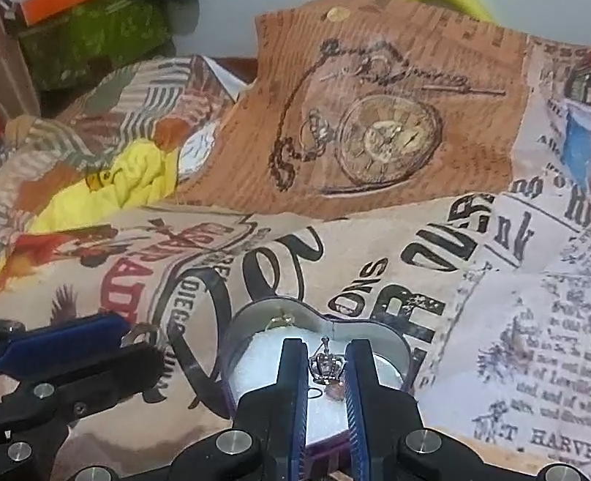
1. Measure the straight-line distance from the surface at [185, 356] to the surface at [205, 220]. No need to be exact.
0.22 m or so.
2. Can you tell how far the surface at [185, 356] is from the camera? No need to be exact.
Around 0.29 m.
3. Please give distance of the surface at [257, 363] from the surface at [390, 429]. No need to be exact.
Looks like 0.16 m.
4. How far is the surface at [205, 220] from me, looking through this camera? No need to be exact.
Around 0.49 m.
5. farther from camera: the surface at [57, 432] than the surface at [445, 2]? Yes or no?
No
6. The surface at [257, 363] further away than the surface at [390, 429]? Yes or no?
Yes
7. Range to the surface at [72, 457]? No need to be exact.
I'd estimate 0.22 m.
